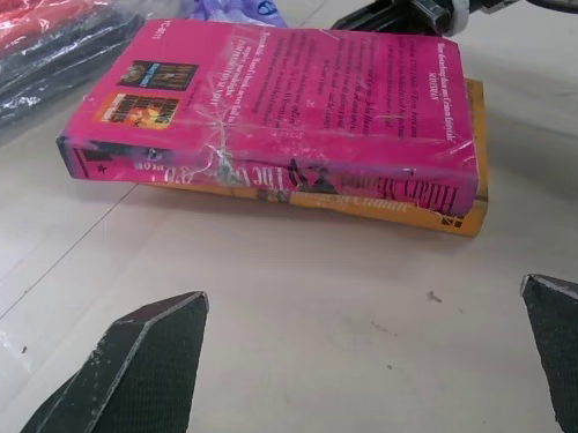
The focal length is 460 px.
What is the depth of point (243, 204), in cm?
26.9
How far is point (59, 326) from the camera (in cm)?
21.4
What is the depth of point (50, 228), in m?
0.26
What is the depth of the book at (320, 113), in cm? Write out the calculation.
True span ≈ 21.1 cm
Endpoints: (93, 91), (470, 129)
Span in the image = √((470 − 93)² + (129 − 91)²) = 379 px
Distance from the camera = focal length × true span / span in the image = 460 × 21.1 / 379 = 25.6 cm
